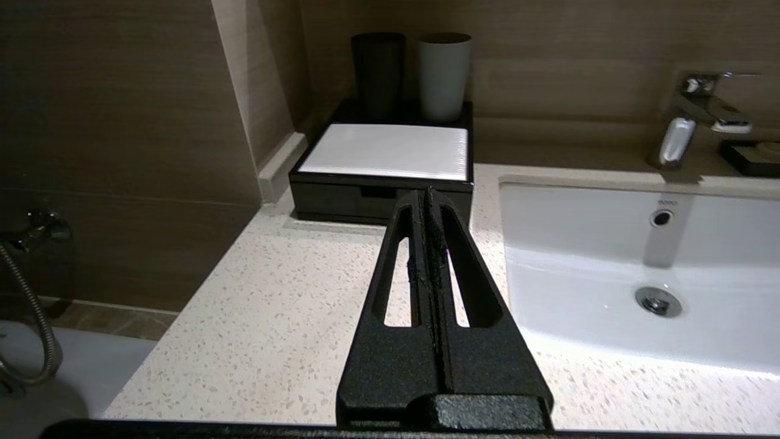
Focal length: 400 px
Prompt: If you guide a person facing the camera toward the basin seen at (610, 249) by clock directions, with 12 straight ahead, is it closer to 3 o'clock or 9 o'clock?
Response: 9 o'clock.

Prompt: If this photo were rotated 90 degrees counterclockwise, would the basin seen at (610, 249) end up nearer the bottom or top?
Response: Top.

